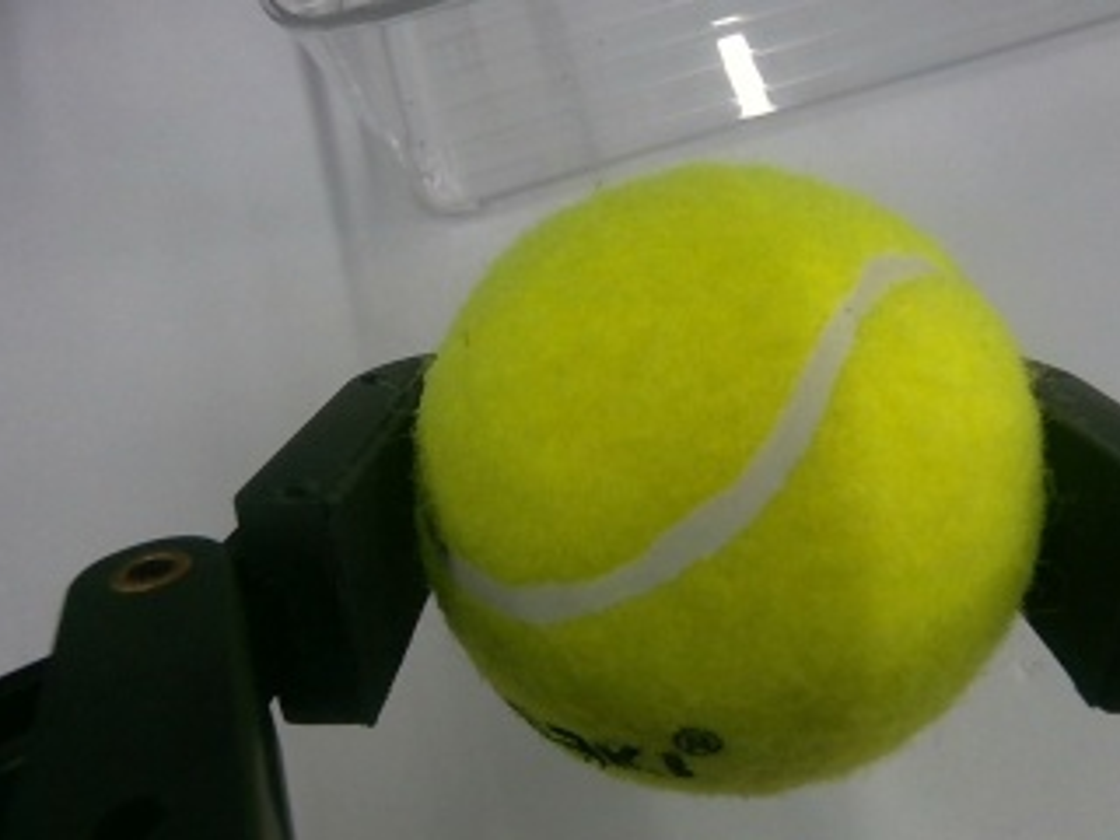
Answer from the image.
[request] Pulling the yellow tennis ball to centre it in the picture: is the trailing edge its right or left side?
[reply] right
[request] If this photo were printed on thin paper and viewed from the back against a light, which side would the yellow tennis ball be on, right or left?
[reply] left
